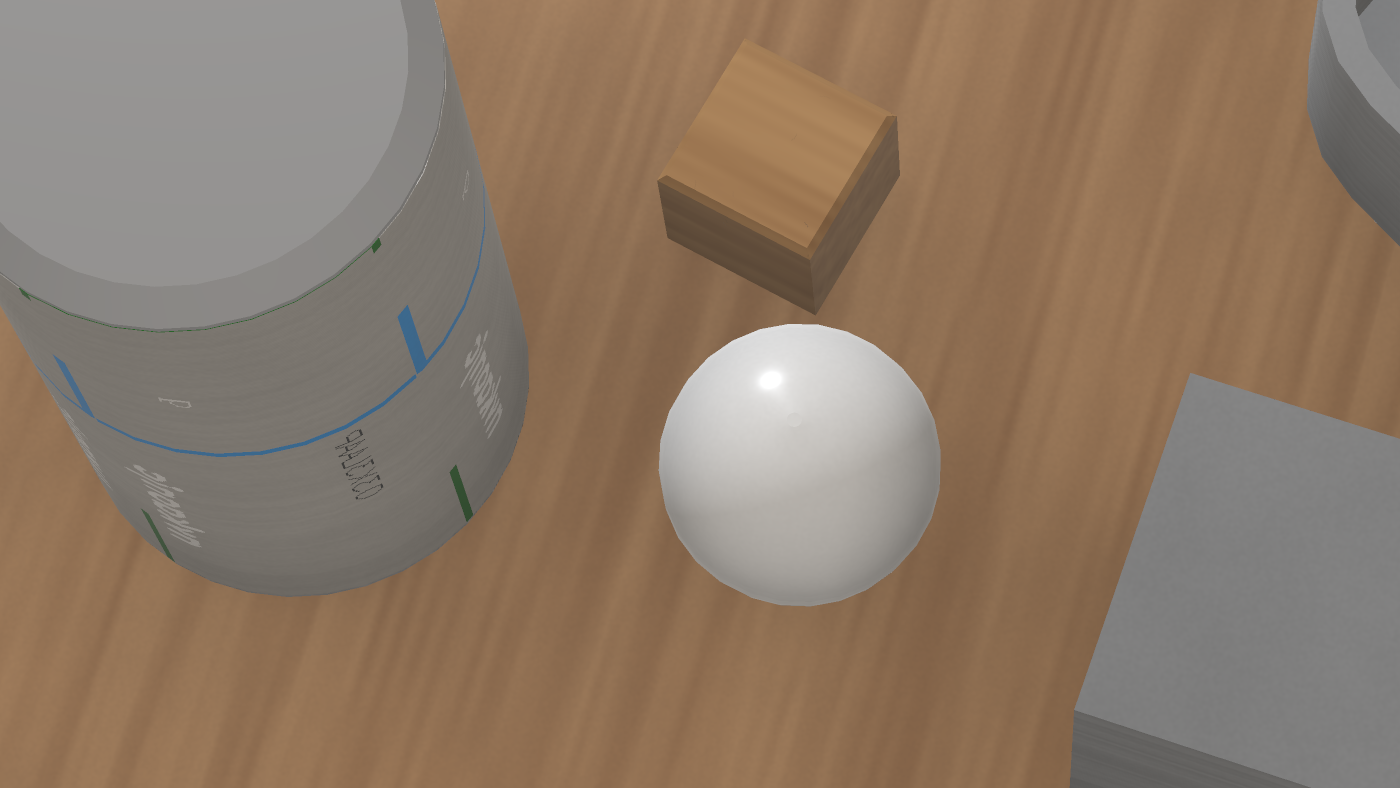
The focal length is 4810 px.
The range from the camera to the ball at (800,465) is 66 centimeters.
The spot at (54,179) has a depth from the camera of 59 centimeters.
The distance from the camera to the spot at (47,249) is 59 centimeters.
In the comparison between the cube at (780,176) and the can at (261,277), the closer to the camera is the can.
